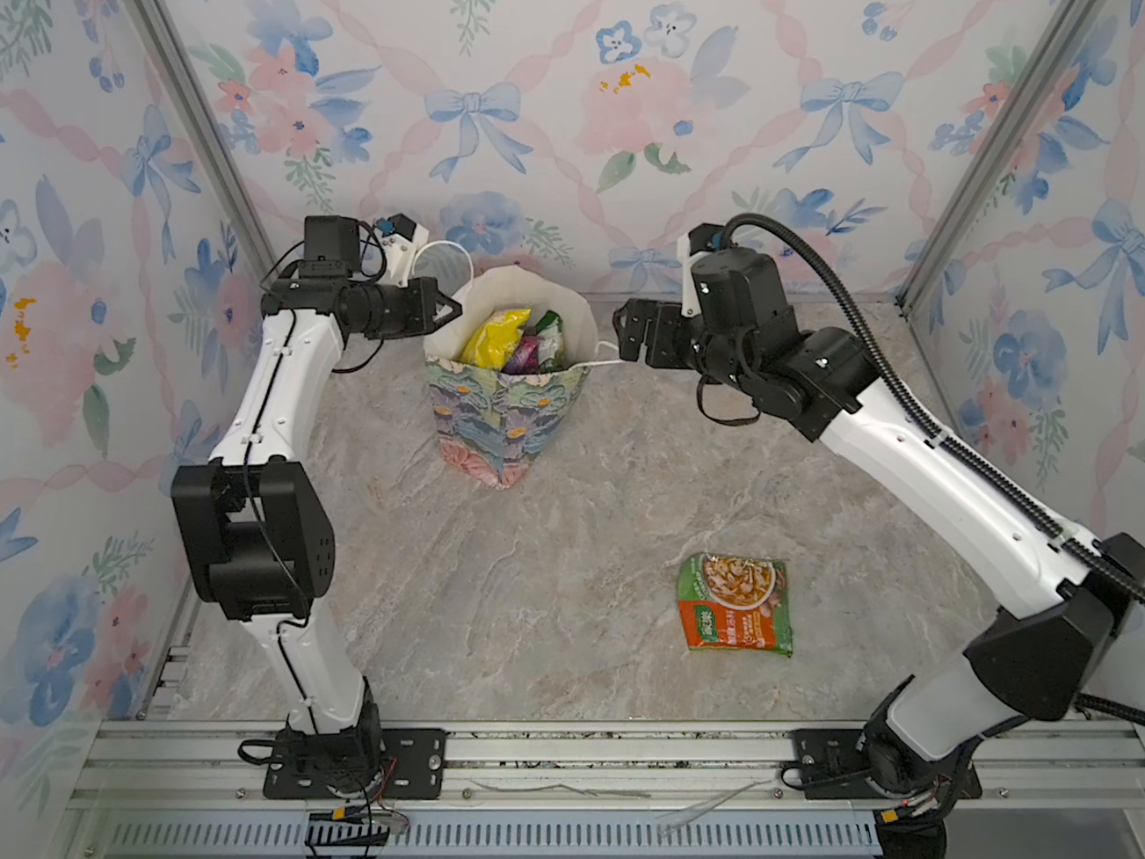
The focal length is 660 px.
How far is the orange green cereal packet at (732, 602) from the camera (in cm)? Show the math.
Actual span ≈ 14.7 cm
Endpoints: (676, 599), (789, 606)
Span in the image = √((789 - 676)² + (606 - 599)²) = 113 px
Distance = focal length · actual span / span in the image = 660 · 14.7 / 113 = 85.9 cm
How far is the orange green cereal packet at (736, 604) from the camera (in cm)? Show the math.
Actual span ≈ 11.8 cm
Endpoints: (733, 650), (738, 557)
Span in the image = √((738 - 733)² + (650 - 557)²) = 93 px
Distance = focal length · actual span / span in the image = 660 · 11.8 / 93 = 83.7 cm
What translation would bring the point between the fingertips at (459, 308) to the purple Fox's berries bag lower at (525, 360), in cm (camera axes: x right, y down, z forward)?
8.7, 7.0, 2.0
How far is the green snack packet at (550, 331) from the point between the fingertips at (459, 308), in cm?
14.1
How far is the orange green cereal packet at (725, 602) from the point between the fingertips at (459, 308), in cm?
52.5
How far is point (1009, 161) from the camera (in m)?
1.00
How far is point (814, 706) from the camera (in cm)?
80.0
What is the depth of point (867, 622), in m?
0.86
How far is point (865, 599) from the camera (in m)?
0.88
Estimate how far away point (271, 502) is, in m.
0.48
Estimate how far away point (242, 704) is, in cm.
79.9
